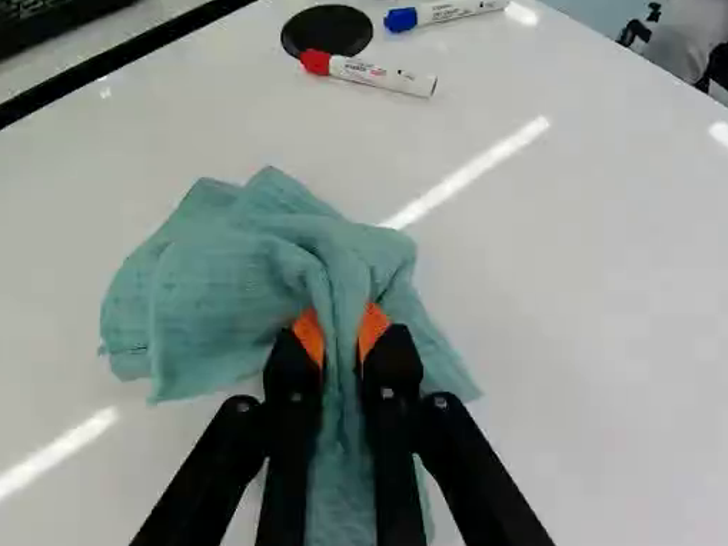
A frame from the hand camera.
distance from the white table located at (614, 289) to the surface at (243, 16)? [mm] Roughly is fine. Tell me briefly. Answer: About 410 mm, straight-line.
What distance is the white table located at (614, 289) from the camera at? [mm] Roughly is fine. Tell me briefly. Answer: Roughly 221 mm from the viewpoint.
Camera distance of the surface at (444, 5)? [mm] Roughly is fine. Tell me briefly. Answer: Estimated at 310 mm.
